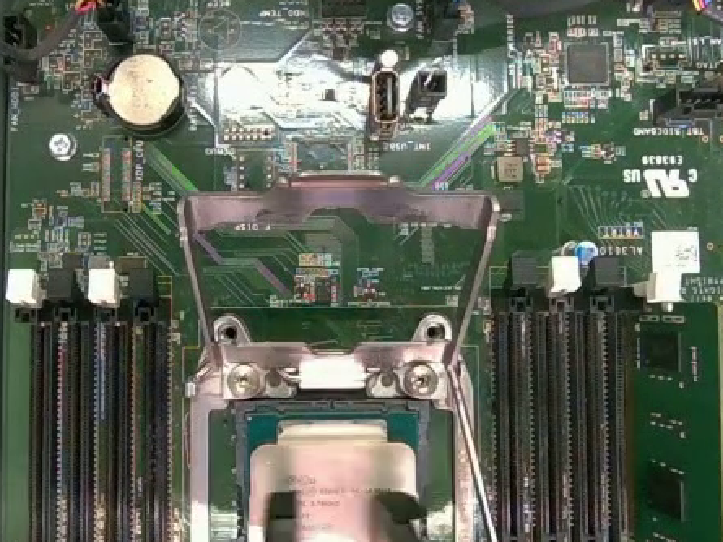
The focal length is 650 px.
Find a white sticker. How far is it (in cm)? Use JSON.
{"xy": [676, 247], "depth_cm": 17.5}
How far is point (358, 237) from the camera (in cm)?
17.6
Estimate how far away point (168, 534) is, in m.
0.172
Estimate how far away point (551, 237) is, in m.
0.176
